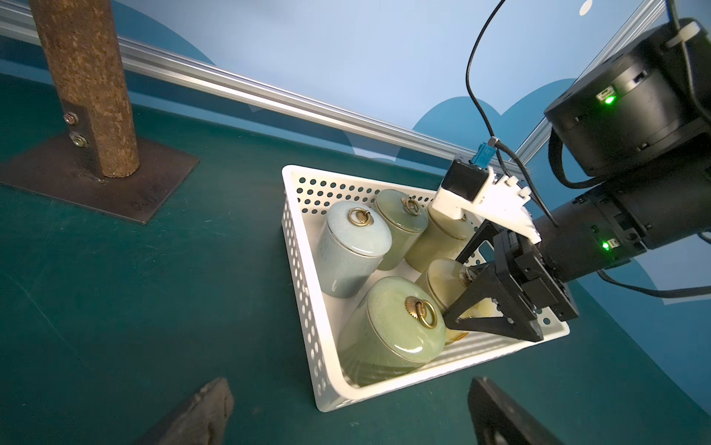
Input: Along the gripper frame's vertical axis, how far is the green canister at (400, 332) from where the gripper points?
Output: down 2.4 inches
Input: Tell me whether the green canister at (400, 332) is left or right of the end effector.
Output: right
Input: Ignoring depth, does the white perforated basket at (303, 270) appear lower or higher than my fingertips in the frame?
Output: higher
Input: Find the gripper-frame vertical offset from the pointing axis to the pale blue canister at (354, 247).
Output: down 1.2 inches
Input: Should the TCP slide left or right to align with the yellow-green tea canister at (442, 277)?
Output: right
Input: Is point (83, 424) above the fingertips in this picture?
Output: no
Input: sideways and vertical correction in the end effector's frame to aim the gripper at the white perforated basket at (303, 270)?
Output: left 1.6 inches, down 1.1 inches
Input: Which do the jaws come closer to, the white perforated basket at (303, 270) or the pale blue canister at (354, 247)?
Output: the white perforated basket
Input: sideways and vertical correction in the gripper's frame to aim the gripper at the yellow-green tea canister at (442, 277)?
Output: right 3.7 inches, down 2.4 inches
